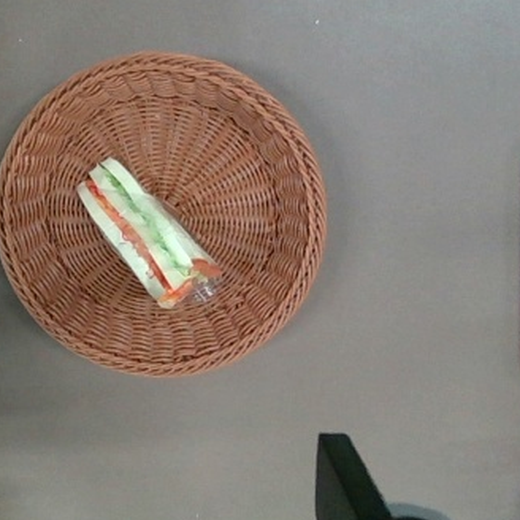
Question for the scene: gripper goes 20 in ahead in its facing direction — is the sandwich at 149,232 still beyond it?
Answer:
nope
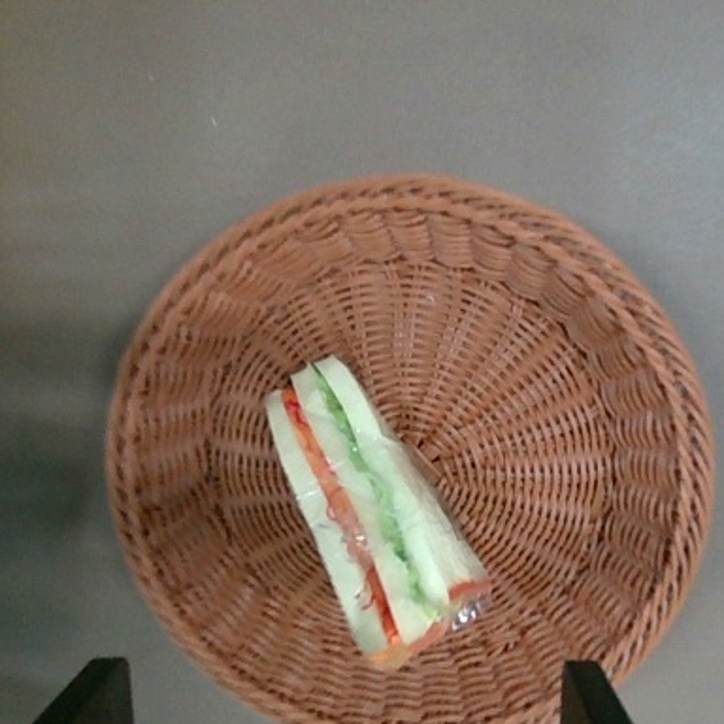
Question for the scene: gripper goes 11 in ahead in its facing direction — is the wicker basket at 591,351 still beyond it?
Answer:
nope
